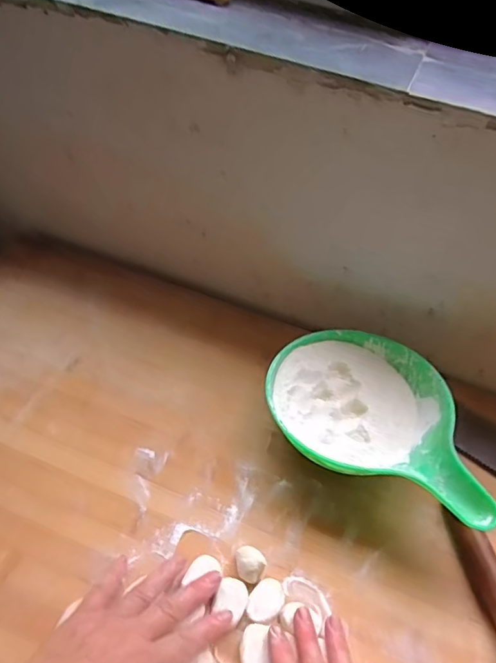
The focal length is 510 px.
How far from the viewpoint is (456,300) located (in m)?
0.540

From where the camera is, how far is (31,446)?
0.485 meters

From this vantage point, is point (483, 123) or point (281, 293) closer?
point (483, 123)

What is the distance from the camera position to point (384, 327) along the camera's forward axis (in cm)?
60.7

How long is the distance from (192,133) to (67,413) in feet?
1.025

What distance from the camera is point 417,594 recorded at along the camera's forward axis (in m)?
0.431

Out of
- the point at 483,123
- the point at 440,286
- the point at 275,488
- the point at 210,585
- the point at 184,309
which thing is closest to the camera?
the point at 210,585

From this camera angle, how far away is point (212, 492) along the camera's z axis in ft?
1.555

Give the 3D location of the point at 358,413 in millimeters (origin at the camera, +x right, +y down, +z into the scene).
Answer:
(110, 82, 512)

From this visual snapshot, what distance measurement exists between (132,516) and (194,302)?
0.282 meters

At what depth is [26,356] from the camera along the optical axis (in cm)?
55.6

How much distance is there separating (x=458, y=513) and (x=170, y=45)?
1.550ft

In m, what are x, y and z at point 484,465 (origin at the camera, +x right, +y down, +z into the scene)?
(0.240, 0.137, 0.522)

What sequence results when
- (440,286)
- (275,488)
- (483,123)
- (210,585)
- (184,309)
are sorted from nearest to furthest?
(210,585) → (483,123) → (275,488) → (440,286) → (184,309)

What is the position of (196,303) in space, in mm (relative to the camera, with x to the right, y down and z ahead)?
(-65, -34, 637)

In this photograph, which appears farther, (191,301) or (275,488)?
(191,301)

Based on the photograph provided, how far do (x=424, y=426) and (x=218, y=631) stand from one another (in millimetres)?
271

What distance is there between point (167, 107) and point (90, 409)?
31.4 cm

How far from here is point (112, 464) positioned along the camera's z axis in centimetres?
48.2

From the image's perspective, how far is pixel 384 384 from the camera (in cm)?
52.9

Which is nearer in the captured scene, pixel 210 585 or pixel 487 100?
pixel 210 585

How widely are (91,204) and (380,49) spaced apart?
0.371 metres

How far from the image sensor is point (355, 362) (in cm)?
54.0
